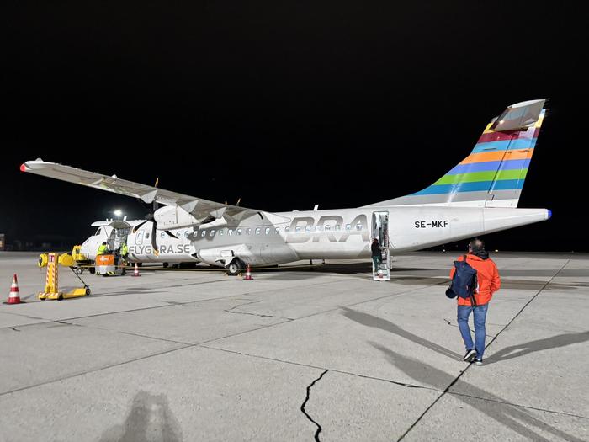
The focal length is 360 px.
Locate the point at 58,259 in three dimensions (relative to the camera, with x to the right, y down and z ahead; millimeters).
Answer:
(-7066, 1159, 10711)

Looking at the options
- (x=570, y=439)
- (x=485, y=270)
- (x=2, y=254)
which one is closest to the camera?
(x=570, y=439)

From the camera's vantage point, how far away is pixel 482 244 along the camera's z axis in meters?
4.87

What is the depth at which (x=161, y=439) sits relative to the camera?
9.14 ft

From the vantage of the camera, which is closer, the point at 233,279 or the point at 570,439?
the point at 570,439

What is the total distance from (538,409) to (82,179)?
1525 centimetres

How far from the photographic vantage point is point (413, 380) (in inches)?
159

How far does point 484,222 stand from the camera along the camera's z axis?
42.8 ft

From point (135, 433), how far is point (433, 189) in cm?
1482

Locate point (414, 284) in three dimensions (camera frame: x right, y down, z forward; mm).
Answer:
(4433, 2333, 13227)

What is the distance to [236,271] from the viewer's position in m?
17.9

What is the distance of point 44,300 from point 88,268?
14.3 meters

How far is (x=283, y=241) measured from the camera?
17.3 m

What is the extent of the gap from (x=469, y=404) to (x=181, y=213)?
15606mm

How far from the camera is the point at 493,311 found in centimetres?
806

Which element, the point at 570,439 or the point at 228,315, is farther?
the point at 228,315

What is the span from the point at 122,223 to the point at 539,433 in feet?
74.3

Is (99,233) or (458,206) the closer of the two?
(458,206)

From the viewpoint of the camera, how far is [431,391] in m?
3.76

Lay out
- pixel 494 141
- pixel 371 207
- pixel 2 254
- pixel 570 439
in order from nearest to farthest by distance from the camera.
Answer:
1. pixel 570 439
2. pixel 494 141
3. pixel 371 207
4. pixel 2 254

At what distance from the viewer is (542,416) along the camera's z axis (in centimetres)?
318

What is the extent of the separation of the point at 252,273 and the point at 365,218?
7045 mm

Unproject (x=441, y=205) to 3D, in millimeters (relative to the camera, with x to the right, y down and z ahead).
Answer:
(6086, -628, 14828)
